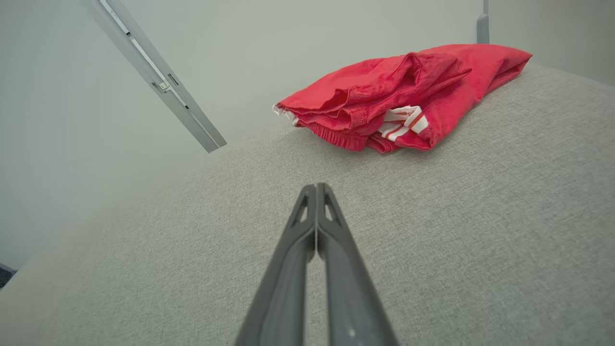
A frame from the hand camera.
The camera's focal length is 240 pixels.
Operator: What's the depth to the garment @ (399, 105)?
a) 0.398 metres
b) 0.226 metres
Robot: b) 0.226 metres
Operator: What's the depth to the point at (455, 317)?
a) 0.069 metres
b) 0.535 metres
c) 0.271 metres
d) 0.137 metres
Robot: d) 0.137 metres
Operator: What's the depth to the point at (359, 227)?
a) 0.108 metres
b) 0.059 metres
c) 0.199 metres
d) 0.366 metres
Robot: c) 0.199 metres
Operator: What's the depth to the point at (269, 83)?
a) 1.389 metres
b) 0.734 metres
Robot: b) 0.734 metres
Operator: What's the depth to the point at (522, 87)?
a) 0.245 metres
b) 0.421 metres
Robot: a) 0.245 metres
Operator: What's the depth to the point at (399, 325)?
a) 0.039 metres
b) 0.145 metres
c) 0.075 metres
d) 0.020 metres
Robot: b) 0.145 metres
